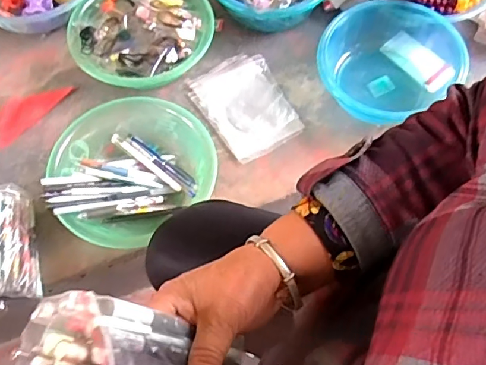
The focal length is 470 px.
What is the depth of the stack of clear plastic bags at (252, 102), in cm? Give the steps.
Endpoints: (219, 63), (272, 151)
Actual size: about 17.1 cm
Apparent size = sqrt((272 - 219)^2 + (151 - 63)^2) = 103 px
Depth = focal length * actual size / apparent size = 470 * 17.1 / 103 = 78.0 cm
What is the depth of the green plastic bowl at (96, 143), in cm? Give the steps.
Endpoints: (44, 171), (218, 171)
Actual size: about 26.0 cm
Apparent size = 218 - 44 = 174 px
Depth = focal length * actual size / apparent size = 470 * 26.0 / 174 = 70.2 cm
